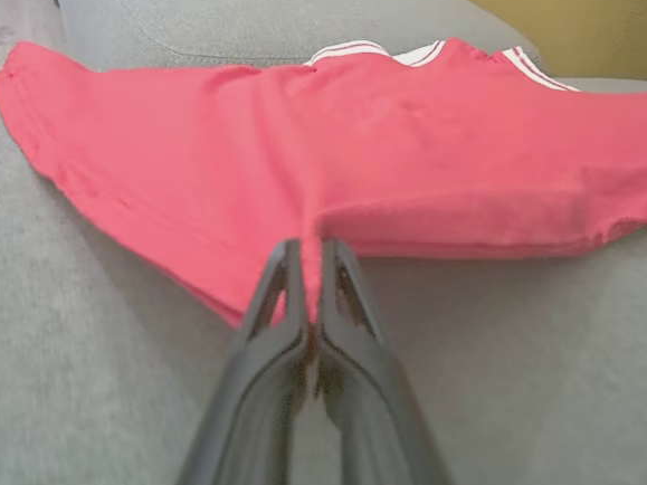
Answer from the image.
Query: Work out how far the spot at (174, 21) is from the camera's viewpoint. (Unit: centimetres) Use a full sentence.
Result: Looking through the camera, the spot at (174, 21) is about 55.3 cm away.
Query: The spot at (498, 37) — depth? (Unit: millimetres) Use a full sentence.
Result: Along the camera's viewing axis, the spot at (498, 37) is 695 mm out.
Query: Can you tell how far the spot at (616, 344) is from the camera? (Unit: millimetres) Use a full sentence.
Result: The spot at (616, 344) has a depth from the camera of 210 mm.
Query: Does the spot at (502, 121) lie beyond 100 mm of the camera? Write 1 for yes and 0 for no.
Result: 1
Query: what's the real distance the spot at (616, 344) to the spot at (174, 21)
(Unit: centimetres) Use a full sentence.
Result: The distance from the spot at (616, 344) to the spot at (174, 21) is 51.0 cm.
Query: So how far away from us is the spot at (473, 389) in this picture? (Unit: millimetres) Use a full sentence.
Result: The camera sees the spot at (473, 389) at a depth of 182 mm.
